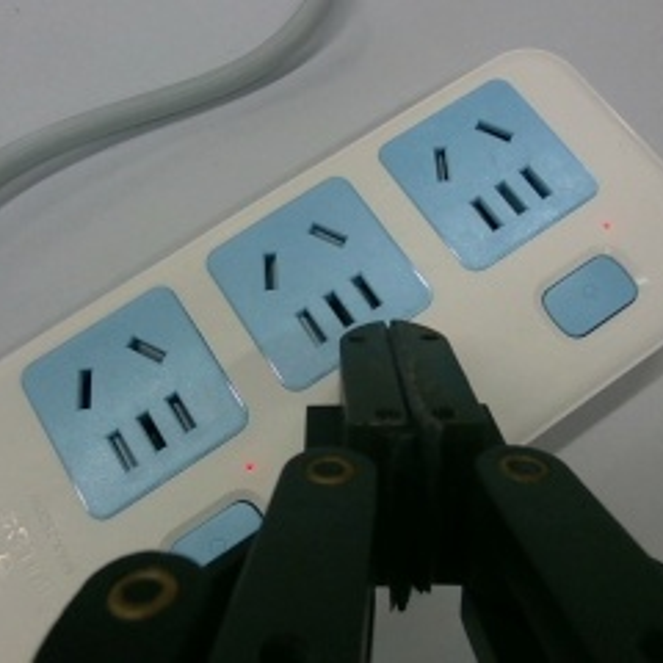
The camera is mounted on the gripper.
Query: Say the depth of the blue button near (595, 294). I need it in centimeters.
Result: 11.6 centimeters
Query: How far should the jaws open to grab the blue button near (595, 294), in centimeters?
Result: 1.1 centimeters
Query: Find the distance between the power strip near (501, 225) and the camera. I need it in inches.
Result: 4.8 inches
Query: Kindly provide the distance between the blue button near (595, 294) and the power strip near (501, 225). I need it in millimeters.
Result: 23 millimeters
